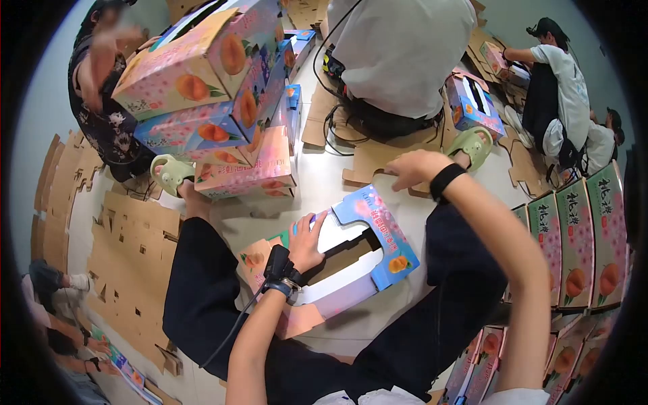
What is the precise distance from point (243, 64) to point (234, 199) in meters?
0.467

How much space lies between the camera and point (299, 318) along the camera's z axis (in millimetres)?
416

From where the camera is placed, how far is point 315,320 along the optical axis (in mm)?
415

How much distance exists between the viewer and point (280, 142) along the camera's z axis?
0.454 meters

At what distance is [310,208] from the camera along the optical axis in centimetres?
60.6

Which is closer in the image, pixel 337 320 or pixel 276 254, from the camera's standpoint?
pixel 276 254

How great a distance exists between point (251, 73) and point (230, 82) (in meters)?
0.092

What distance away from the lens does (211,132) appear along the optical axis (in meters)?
0.291

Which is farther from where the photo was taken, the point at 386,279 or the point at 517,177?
the point at 517,177

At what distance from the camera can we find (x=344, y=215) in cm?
49.8

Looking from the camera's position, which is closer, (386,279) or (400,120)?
(386,279)

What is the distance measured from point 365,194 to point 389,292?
29.3 centimetres

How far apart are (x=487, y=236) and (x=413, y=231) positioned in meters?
0.398

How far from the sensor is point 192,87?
8.18 inches

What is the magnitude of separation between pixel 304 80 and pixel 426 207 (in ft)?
2.346

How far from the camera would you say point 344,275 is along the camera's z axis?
456 millimetres

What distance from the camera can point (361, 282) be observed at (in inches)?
17.70

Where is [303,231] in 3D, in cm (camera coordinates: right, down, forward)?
(-5.2, 7.9, 48.1)

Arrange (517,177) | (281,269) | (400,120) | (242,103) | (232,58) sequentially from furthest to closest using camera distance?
1. (517,177)
2. (400,120)
3. (281,269)
4. (242,103)
5. (232,58)

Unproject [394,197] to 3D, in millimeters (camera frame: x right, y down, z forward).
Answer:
(216, -1, 623)

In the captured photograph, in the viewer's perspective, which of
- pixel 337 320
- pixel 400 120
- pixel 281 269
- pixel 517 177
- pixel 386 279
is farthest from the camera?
pixel 517 177

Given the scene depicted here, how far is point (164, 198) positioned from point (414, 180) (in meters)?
0.825

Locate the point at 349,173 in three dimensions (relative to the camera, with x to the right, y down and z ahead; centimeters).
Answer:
(7.5, -7.5, 62.1)
